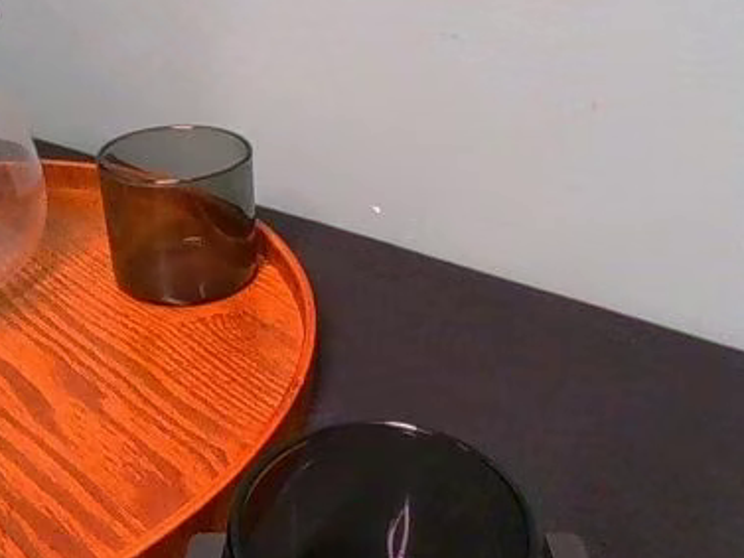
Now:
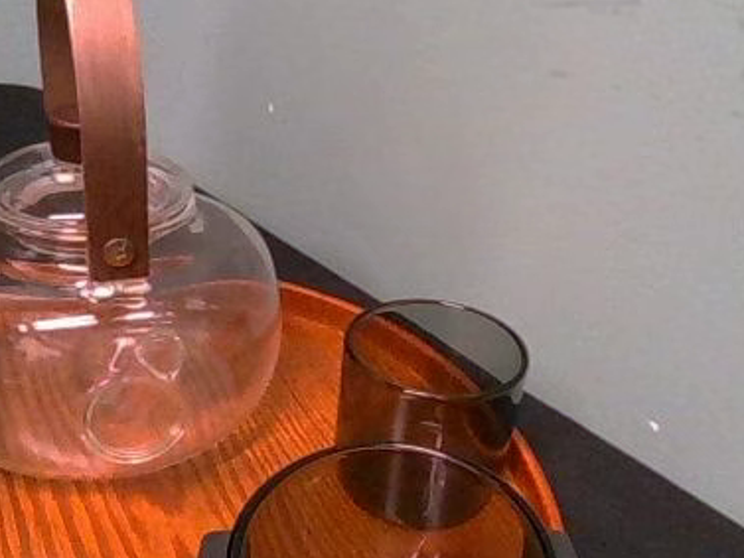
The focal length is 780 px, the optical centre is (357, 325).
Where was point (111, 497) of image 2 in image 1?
out of view
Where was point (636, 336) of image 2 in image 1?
[346, 136]
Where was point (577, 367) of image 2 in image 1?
[309, 178]
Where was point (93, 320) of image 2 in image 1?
out of view
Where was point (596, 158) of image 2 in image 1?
out of view
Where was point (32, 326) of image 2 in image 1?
out of view
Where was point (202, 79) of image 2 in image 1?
out of view
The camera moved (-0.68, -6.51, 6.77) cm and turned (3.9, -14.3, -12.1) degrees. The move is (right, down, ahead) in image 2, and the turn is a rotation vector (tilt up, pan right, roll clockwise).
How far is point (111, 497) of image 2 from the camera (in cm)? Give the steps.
Match in image 1: out of view, so can't triangulate
Depth: about 28.7 cm
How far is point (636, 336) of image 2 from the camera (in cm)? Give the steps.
Match in image 1: (346, 136)
Lens distortion: small
Corrected for the turn = (346, 136) rotated by (-3.9, 14.3, 12.1) degrees = (577, 209)
Disparity in y = 209 - 336 = -127 px
Pixels from centre = 209 - 325 = -116 px
Depth = (focal length * move down - pixels from centre * move ahead) / disparity = (780 * (-6.51) - (-116) * 6.77) / (-127) = (-5077.8 - (-785.32)) / (-127) = -4292.48 / (-127) = 33.8 cm
